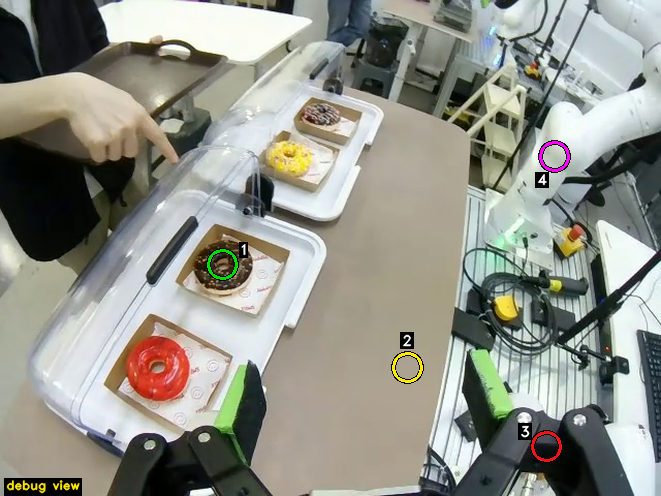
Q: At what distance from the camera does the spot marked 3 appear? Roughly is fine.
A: 8 cm
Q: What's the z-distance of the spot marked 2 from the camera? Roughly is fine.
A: 55 cm
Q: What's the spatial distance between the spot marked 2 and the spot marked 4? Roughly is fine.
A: 61 cm
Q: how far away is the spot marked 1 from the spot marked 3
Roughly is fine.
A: 54 cm
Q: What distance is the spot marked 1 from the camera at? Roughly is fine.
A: 57 cm
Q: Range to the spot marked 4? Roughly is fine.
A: 75 cm
